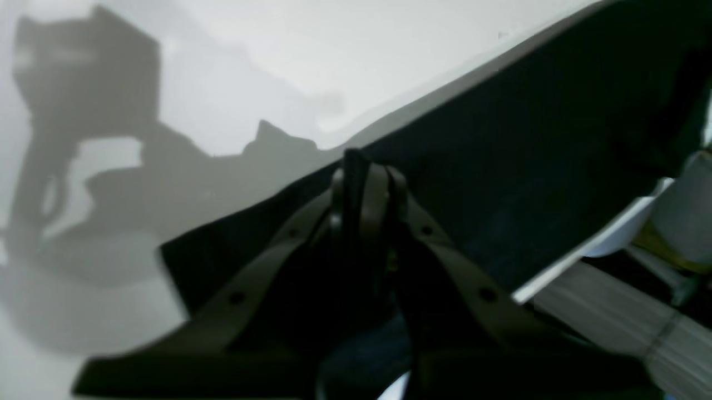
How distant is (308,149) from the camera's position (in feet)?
0.560

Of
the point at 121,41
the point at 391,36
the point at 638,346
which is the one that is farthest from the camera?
the point at 638,346

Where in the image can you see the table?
(234, 66)

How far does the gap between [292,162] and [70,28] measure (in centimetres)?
10.1

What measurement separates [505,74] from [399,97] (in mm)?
72

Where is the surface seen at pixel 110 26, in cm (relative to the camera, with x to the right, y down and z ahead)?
(-9.8, -6.9, 11.5)

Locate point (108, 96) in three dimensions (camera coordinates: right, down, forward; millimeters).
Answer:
(-106, -44, 125)

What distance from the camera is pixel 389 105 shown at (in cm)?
17.8

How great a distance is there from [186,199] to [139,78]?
5.8 cm

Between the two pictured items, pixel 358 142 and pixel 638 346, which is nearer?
pixel 358 142

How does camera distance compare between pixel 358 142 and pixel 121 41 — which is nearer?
pixel 121 41

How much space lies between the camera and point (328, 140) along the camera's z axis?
173 mm

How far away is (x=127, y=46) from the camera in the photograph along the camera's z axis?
4.73 inches

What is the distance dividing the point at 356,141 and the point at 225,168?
74 mm

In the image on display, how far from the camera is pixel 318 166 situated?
0.576ft

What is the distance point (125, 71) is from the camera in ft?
0.404

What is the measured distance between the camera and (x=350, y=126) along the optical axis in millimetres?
175

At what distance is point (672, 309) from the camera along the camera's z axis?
330 millimetres
